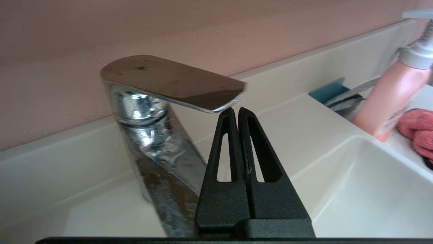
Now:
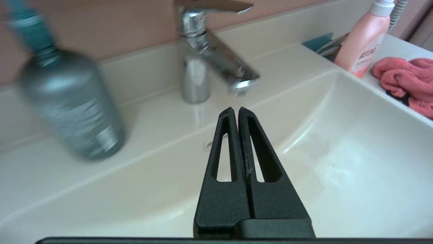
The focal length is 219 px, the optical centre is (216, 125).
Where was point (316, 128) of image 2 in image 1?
[335, 215]
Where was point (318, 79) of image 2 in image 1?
[336, 150]
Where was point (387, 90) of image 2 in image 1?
[424, 156]
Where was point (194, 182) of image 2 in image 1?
out of view
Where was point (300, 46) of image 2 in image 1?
[307, 97]
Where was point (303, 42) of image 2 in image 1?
[309, 92]
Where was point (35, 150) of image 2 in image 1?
out of view
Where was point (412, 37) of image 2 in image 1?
hidden
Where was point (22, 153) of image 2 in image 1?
out of view
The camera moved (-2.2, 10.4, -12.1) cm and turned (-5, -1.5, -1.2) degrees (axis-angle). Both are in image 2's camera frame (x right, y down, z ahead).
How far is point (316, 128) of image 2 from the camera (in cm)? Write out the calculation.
Match in image 1: (335, 215)
Lens distortion: small
Corrected for the turn = (335, 215) rotated by (5, 1.5, 1.2) degrees = (337, 197)
Disparity in y = 197 - 128 = 69 px
Pixels from centre = 197 - 125 = 72 px
Depth = (focal length * move down - pixels from centre * move ahead) / disparity = (219 * 10.4 - 72 * (-12.1)) / 69 = (2277.6 - (-871.2)) / 69 = 3148.8 / 69 = 45.6 cm
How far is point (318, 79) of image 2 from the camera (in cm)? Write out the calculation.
Match in image 1: (336, 150)
Lens distortion: small
Corrected for the turn = (336, 150) rotated by (5, 1.5, 1.2) degrees = (342, 134)
Disparity in y = 134 - 79 = 55 px
Pixels from centre = 134 - 125 = 9 px
Depth = (focal length * move down - pixels from centre * move ahead) / disparity = (219 * 10.4 - 9 * (-12.1)) / 55 = (2277.6 - (-108.9)) / 55 = 2386.5 / 55 = 43.4 cm
